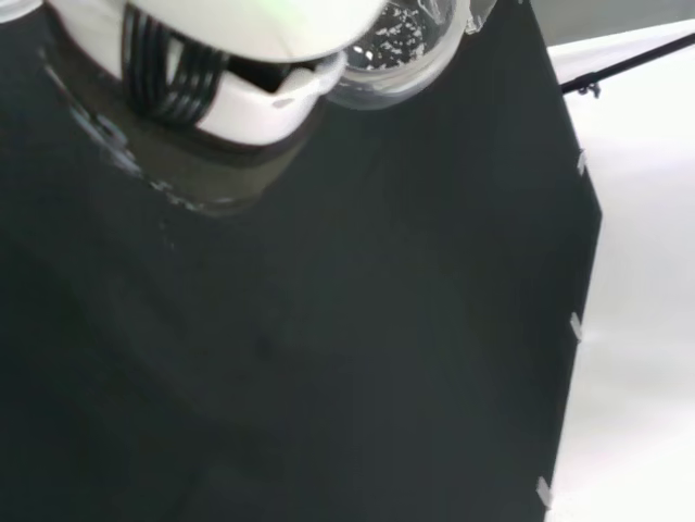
Input: Would you say the spot at pixel column 338, row 199 is behind the spot at pixel column 666, row 498, depth-wise, from the camera's view?
Output: No.
Input: Would you say the spot at pixel column 42, row 109 is behind the spot at pixel column 455, row 263, depth-wise, from the camera's view?
Output: No.
Input: Would you say the spot at pixel column 81, row 463 is behind the spot at pixel column 415, row 423, depth-wise, from the camera's view?
Output: No.
Input: what is distance between the spot at pixel column 42, row 109 and the spot at pixel column 109, row 350
Use cm.
Output: It comes to 12.1 cm.
Input: What depth does the camera see the spot at pixel column 109, row 350 at (cm)?
Output: Estimated at 33.5 cm.
Input: Not the pixel distance, the real one: how far is the spot at pixel column 415, row 423 from the spot at pixel column 455, row 263 (cm)?
Output: Best guess: 16.7 cm.
